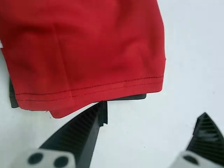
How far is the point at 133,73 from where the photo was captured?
16.2 cm

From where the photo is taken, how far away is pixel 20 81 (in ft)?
0.483

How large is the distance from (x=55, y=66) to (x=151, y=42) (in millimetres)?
96

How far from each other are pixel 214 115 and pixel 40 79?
251 mm

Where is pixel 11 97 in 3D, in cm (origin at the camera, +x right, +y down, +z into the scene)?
(-11.1, 1.4, 16.9)

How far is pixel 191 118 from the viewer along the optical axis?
239 mm

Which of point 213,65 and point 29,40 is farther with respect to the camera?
point 213,65

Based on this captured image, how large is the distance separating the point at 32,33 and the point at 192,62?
20.0 cm

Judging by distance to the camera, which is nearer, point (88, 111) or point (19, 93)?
point (88, 111)

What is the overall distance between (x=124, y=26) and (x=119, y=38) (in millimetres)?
13

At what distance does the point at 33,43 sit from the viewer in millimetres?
138

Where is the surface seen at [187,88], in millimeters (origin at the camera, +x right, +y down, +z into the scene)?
(104, 7, 228)

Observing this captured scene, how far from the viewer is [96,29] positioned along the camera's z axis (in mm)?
152

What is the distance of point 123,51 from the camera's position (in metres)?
0.157

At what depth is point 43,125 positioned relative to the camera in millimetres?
189

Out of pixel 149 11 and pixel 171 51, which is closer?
pixel 149 11

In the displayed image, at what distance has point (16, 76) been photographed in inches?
5.74
